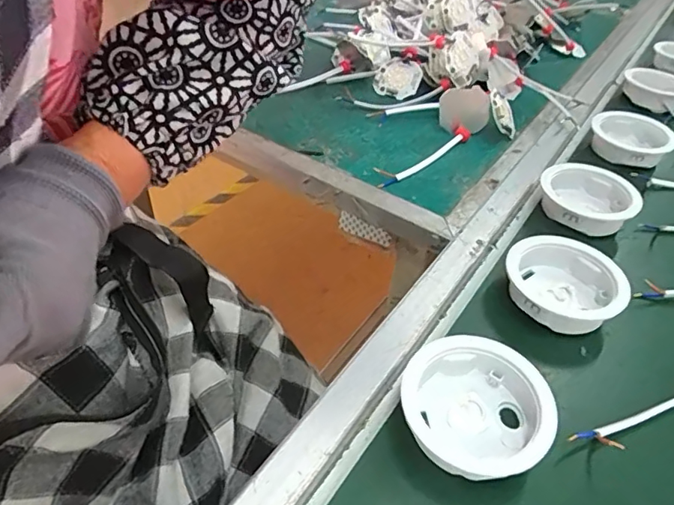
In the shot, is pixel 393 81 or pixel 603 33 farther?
pixel 603 33

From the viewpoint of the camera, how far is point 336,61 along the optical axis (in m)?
0.598

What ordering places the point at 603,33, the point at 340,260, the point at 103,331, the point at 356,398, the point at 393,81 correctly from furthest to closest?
the point at 340,260
the point at 603,33
the point at 393,81
the point at 103,331
the point at 356,398

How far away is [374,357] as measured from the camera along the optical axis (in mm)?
283

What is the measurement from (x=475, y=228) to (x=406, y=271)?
4.45 inches

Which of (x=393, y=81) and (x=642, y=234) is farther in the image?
(x=393, y=81)

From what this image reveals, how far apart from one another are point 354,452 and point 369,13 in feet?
1.687

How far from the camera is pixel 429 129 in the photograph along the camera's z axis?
51.3 centimetres

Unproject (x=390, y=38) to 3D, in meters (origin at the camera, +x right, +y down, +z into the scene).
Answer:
(0.061, -0.246, 0.595)

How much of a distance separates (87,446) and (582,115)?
0.504 meters

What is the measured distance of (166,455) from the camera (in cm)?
32.2

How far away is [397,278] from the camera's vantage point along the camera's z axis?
0.488 metres

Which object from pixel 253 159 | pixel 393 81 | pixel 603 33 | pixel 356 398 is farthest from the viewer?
pixel 603 33

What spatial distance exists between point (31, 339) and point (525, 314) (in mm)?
267

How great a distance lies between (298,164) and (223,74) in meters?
0.158

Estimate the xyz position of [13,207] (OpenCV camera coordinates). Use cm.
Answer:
(-14.2, -2.0, 23.5)

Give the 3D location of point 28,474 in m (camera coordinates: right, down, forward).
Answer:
(-0.153, 0.110, 0.270)

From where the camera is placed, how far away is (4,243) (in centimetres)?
22.6

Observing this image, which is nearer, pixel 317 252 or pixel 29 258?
pixel 29 258

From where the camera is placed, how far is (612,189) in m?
0.410

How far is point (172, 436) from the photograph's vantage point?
0.328 m

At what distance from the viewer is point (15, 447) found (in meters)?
0.261

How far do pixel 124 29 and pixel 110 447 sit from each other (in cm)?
22.8
